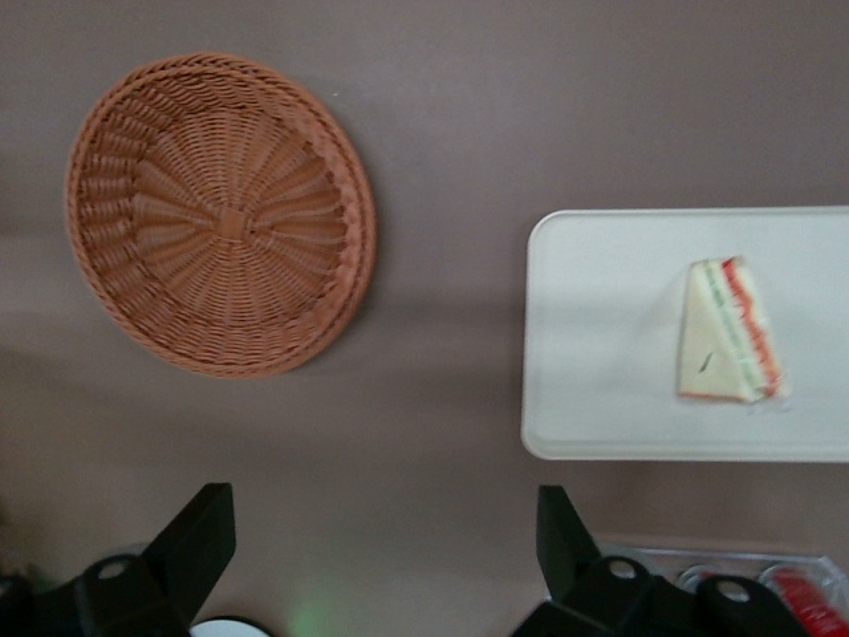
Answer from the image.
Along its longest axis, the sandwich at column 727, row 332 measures 150 millimeters.
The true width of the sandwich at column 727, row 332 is 82 millimeters.
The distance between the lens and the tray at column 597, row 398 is 548 millimeters.
